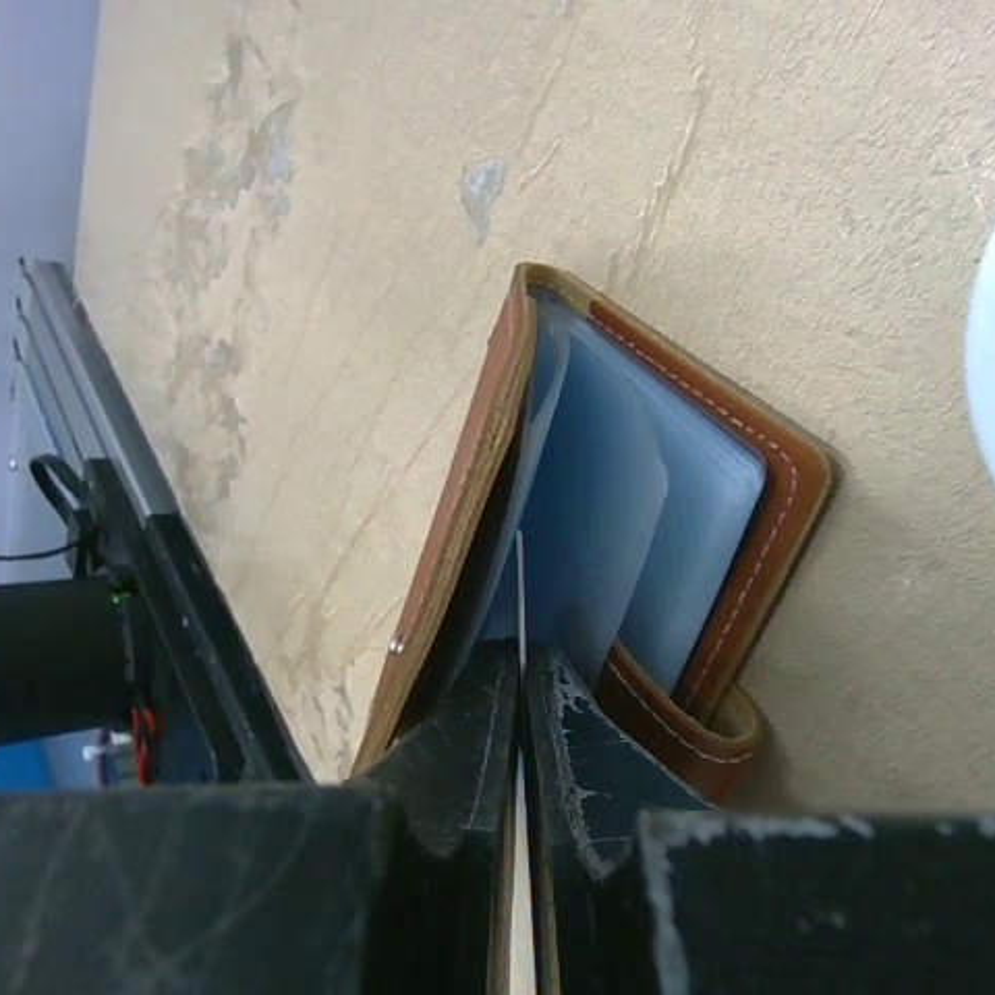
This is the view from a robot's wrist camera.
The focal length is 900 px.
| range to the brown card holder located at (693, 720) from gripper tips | 0.028 metres |
